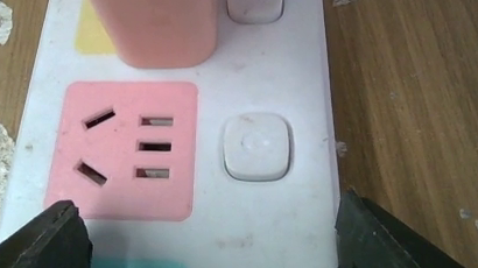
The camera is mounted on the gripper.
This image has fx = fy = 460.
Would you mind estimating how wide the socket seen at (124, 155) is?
3.3 cm
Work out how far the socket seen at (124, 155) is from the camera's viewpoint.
10.7 cm
